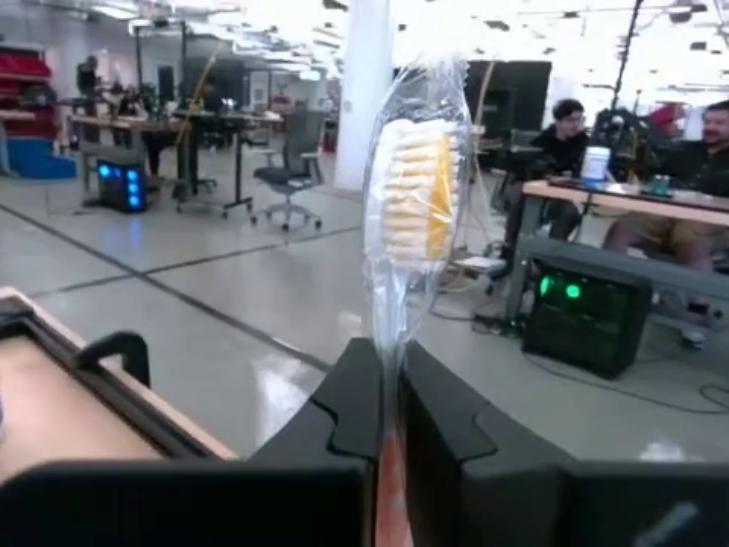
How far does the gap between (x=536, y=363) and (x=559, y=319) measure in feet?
0.83

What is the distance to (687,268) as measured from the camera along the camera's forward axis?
2.41m

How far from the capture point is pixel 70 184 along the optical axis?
5.27 metres

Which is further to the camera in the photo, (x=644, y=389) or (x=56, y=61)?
(x=56, y=61)

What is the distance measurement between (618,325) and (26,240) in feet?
12.66

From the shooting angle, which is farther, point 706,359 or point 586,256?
point 706,359

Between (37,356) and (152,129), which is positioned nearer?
(37,356)

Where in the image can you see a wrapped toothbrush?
(412,183)

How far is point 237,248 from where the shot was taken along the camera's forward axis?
3845mm

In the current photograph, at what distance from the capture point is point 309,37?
554.3cm

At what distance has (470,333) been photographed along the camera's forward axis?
2795 mm

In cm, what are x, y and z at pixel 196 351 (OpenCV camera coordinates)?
(-79.0, 36.7, 227.3)

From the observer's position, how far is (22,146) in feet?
17.01

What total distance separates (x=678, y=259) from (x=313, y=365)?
1.99m

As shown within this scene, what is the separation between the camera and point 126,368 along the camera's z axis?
523mm

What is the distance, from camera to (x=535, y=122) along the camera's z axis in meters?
3.06

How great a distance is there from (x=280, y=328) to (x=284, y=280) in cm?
72.2

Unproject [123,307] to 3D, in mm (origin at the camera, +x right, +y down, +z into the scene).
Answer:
(-1319, 187, 2622)
